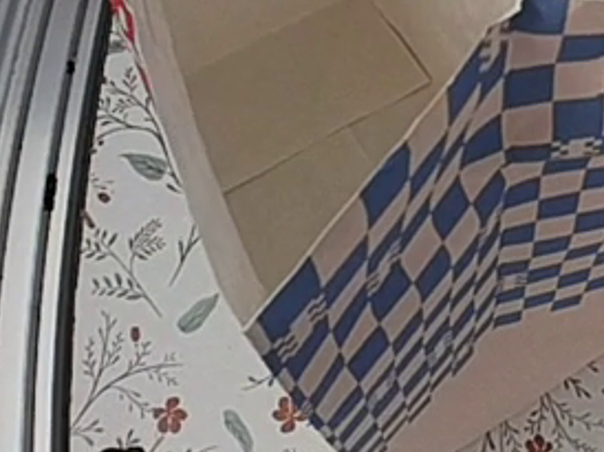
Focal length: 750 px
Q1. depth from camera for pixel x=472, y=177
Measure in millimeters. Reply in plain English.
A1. Pixel x=472, y=177 lies at roughly 155 millimeters from the camera.

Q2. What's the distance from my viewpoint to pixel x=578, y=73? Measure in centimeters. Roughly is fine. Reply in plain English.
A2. The range from the camera to pixel x=578, y=73 is 14 centimeters.

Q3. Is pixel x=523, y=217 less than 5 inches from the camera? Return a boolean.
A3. False

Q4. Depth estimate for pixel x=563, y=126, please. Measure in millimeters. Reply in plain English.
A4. Measured from the camera, pixel x=563, y=126 is 155 millimeters away.

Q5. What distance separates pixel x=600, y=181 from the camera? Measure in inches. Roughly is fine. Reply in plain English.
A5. Measured from the camera, pixel x=600, y=181 is 7 inches away.

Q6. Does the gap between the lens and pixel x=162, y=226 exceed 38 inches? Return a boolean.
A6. False

